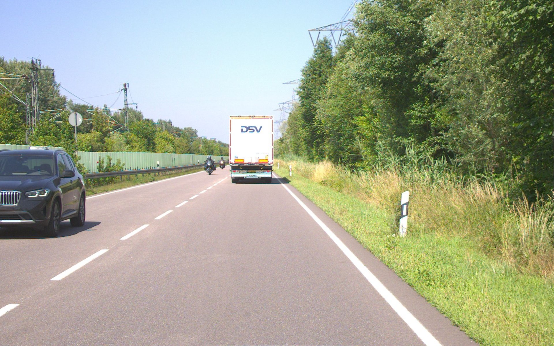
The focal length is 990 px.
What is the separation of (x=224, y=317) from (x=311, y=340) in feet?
4.62

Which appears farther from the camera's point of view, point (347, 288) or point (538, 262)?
point (538, 262)

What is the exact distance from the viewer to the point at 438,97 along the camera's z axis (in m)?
34.3

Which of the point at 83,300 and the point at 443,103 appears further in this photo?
the point at 443,103

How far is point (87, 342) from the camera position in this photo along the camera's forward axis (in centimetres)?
814

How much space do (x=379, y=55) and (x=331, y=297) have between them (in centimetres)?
2472

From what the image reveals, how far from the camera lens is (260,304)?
400 inches

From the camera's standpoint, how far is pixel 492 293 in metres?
10.1

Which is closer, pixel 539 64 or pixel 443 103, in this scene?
pixel 539 64

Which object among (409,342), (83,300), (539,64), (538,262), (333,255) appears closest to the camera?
(409,342)

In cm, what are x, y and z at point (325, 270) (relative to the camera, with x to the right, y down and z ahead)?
(68, 135, 1326)

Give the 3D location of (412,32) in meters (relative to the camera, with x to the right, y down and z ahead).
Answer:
(4.67, -4.62, 33.55)

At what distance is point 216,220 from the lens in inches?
919

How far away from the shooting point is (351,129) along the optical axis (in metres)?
65.4

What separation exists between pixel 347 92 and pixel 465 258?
5685cm

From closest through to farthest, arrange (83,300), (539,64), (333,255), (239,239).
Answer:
(83,300), (333,255), (239,239), (539,64)

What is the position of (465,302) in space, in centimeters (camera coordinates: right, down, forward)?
(189, 132, 984)

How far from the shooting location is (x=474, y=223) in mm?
19262

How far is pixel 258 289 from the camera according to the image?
37.1ft

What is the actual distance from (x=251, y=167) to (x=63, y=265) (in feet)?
142

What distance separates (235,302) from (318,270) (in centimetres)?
304

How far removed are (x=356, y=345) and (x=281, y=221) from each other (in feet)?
49.5

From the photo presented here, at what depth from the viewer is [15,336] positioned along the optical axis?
8246 mm
